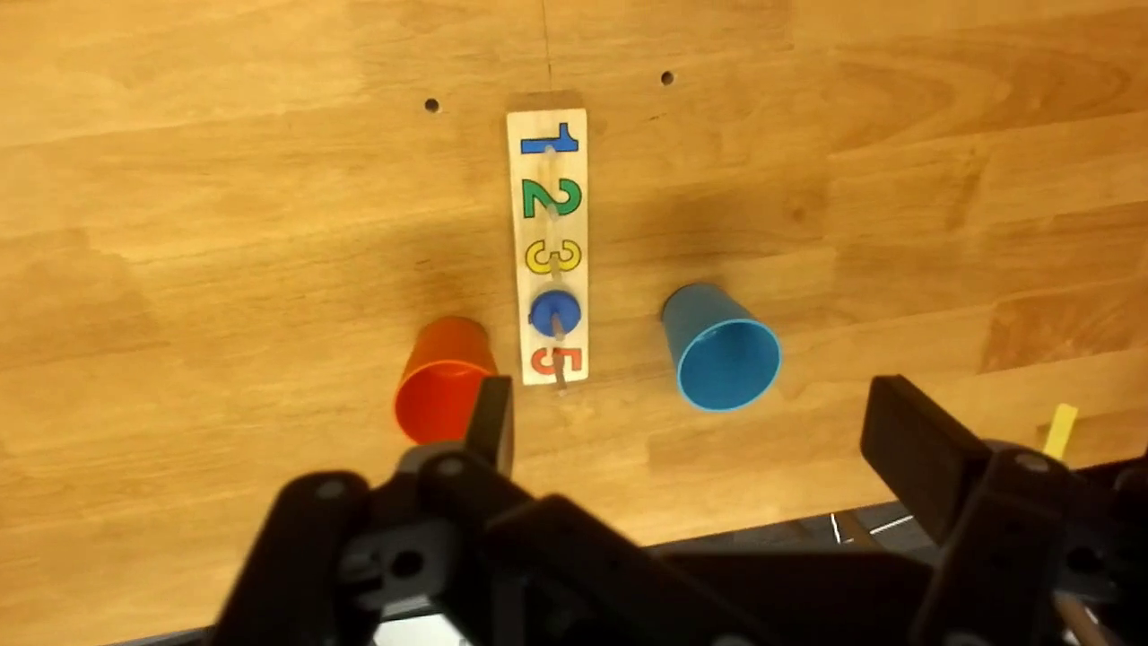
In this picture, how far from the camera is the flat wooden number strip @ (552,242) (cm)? 48.7 cm
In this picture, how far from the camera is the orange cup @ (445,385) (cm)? 53.0 cm
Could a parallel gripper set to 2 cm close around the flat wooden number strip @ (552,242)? nope
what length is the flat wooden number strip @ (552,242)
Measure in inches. 8.3 in
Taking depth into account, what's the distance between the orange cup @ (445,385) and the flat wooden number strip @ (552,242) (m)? 0.147 m
